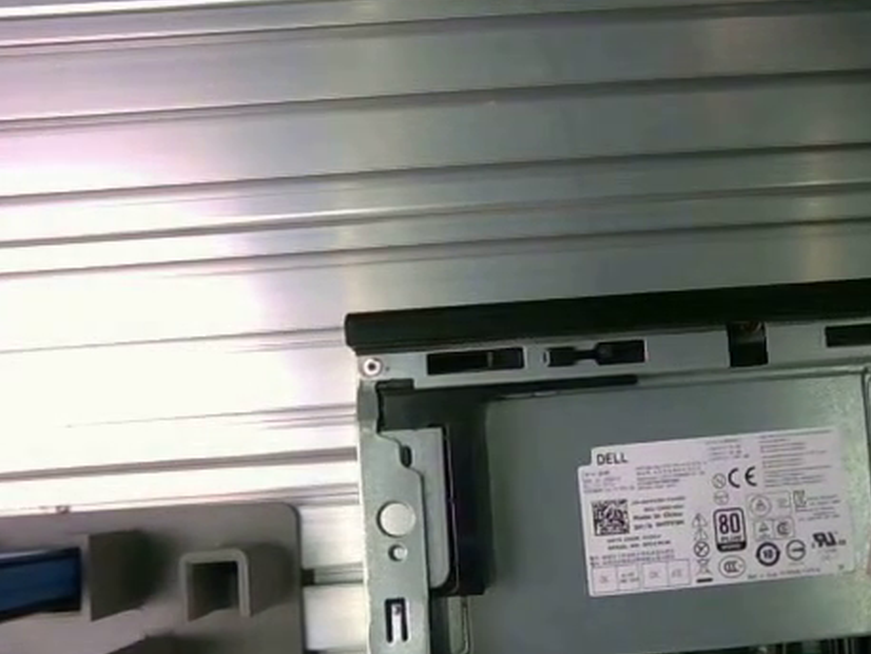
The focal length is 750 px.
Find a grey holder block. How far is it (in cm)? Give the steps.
Pixel: (221, 578)
Edge pixels: (182, 586), (284, 579)
Size in the image = sqrt((284 - 182)^2 + (586 - 579)^2) = 102 px
Actual size ≈ 4.7 cm
Distance = focal length * actual size / size in the image = 750 * 4.7 / 102 = 34.6 cm
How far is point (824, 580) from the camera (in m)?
0.217
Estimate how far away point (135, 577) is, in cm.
35.9
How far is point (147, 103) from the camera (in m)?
0.385
